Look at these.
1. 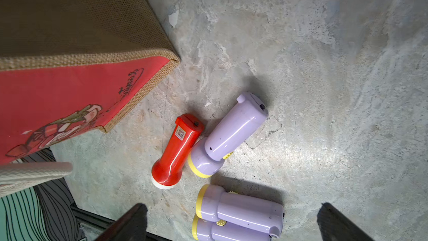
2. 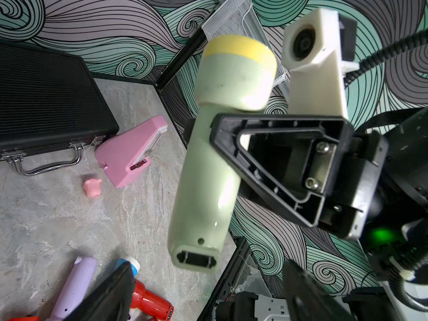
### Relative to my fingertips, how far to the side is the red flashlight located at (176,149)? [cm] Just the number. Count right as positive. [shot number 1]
-8

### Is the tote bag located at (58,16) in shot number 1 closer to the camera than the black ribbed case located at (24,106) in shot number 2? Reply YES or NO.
YES

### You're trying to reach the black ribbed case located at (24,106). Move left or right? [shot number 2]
left

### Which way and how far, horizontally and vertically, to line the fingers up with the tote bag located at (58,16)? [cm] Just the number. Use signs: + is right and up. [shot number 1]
-15, +9

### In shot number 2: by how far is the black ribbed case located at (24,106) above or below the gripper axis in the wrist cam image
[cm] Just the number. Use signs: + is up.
+3

